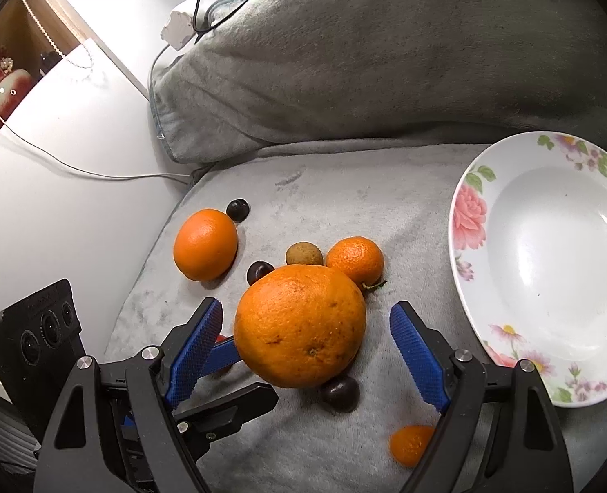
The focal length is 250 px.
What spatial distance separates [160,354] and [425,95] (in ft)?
0.76

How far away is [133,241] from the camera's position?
36.6 cm

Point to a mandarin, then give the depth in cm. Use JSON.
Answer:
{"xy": [355, 259], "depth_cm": 14.8}

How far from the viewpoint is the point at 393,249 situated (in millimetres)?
169

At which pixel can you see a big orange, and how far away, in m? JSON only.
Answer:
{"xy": [300, 325], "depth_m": 0.110}

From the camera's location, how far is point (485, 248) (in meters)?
0.12

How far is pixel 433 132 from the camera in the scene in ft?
0.64

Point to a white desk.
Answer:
(56, 141)

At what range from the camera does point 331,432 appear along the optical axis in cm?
12.0

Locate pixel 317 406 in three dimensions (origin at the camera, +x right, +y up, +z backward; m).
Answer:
(0.009, -0.101, -0.135)

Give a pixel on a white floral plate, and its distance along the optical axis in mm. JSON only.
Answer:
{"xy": [473, 206], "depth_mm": 127}

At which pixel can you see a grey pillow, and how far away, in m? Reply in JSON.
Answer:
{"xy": [384, 59], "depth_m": 0.145}

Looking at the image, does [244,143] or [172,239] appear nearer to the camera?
[244,143]

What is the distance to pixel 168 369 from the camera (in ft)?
0.21

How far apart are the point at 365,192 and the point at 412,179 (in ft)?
0.14

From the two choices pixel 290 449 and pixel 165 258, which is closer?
pixel 290 449

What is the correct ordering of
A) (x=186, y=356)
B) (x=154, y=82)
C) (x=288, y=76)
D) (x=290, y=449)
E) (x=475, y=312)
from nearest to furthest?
(x=186, y=356) < (x=475, y=312) < (x=290, y=449) < (x=288, y=76) < (x=154, y=82)

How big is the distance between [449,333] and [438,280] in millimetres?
35

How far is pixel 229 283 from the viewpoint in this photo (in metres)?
0.24

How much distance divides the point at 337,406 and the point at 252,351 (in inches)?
2.36

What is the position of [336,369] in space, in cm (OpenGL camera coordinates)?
(1.7, -6.3, -11.7)

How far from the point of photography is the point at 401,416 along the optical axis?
108mm

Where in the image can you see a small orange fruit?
[410, 443]
